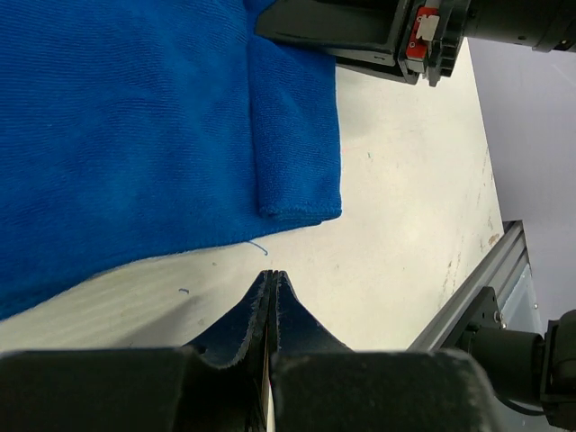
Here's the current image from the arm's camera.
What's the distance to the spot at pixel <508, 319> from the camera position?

roughly 18.0 inches

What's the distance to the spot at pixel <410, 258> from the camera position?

roughly 12.1 inches

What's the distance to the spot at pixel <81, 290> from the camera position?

roughly 5.2 inches

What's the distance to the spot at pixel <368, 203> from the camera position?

roughly 10.6 inches

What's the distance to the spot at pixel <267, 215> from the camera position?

roughly 6.9 inches

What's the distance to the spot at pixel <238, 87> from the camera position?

roughly 6.8 inches

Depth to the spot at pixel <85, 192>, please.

roughly 4.7 inches

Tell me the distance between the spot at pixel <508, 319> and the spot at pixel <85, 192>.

roughly 20.1 inches

